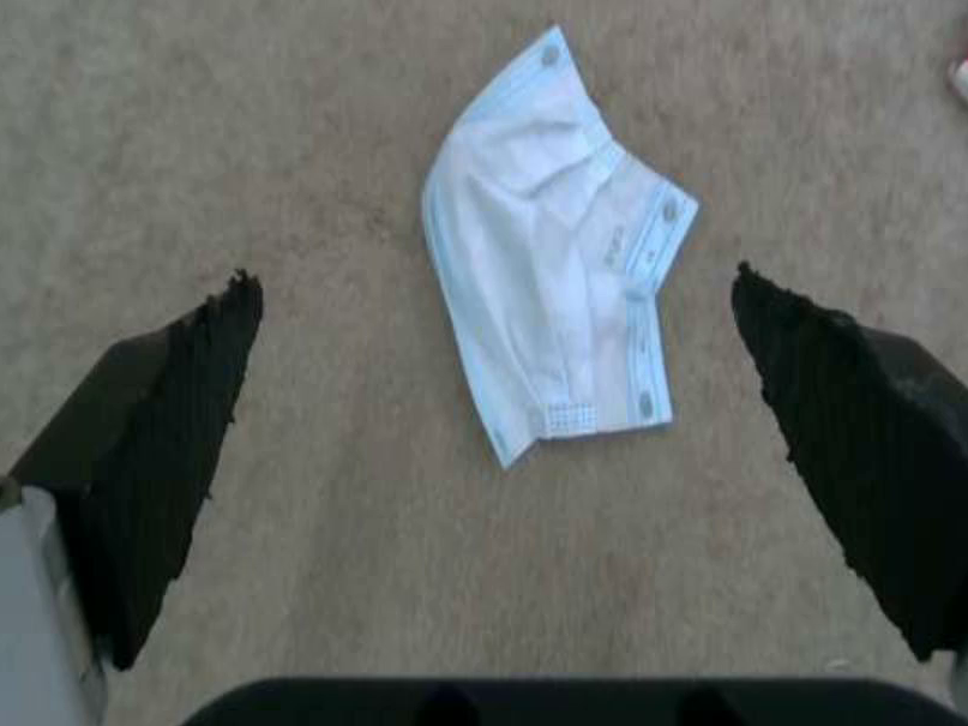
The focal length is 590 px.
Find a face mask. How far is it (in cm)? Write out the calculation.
Pixel: (555, 233)
Edge pixels: (438, 276), (695, 201)
Size in pixels = √((695 − 438)² + (276 − 201)²) = 268 px
Physical size ≈ 10.8 cm
Distance from the camera = focal length × physical size ÷ size in pixels = 590 × 10.8 ÷ 268 = 23.8 cm
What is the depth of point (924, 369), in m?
0.086
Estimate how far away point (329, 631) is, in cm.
20.0
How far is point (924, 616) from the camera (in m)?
0.079
